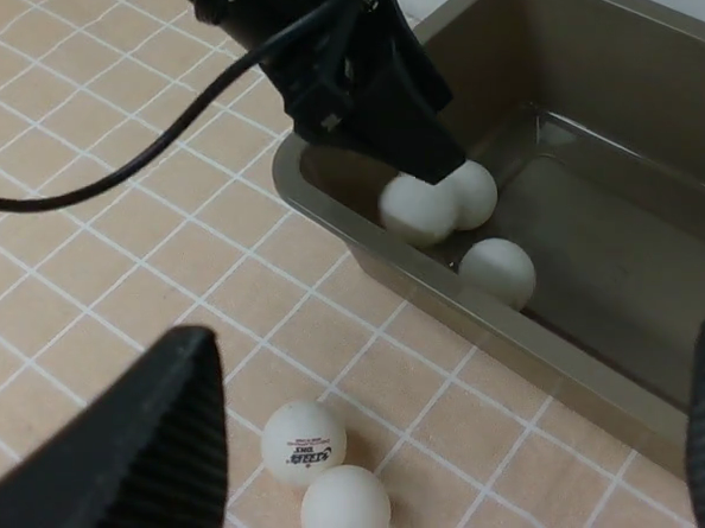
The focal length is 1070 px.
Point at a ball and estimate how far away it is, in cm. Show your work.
Pixel: (304, 443)
Edge pixels: (272, 473), (332, 414)
Apparent span = √((332 − 272)² + (473 − 414)²) = 84 px
Real span ≈ 3.7 cm
Distance = focal length × real span / apparent span = 1070 × 3.7 / 84 = 47.1 cm
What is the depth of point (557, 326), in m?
0.56
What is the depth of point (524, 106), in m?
0.68
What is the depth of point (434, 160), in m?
0.47
